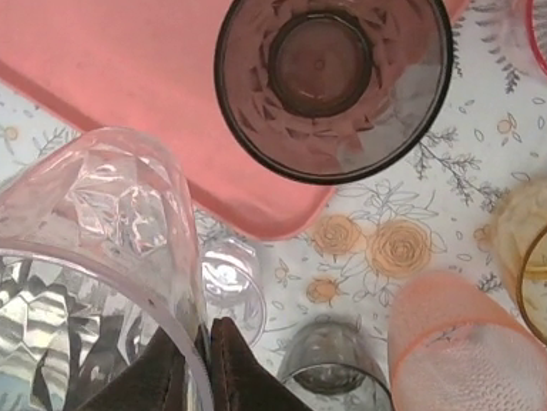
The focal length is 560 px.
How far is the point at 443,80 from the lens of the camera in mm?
206

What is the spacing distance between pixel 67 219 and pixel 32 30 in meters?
0.27

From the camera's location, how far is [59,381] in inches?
6.01

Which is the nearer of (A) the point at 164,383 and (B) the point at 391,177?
(A) the point at 164,383

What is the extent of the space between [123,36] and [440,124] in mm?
198

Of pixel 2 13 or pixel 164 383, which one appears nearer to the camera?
pixel 164 383

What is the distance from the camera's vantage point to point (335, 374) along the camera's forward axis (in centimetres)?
38.1

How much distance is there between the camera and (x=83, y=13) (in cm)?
34.1

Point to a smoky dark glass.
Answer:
(335,57)

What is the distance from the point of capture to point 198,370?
104 millimetres

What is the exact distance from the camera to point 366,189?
35.9 cm

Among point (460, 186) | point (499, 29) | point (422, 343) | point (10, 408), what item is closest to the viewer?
point (10, 408)

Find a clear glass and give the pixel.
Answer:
(23,301)

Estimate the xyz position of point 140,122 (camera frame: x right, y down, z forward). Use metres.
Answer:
(-0.085, -0.053, 0.354)

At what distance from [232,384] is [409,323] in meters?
0.22

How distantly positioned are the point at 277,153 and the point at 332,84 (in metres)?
0.12

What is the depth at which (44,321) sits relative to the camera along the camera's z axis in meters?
0.16

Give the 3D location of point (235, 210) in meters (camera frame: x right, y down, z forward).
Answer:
(-0.025, 0.004, 0.364)

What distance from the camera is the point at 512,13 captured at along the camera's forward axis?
0.33m
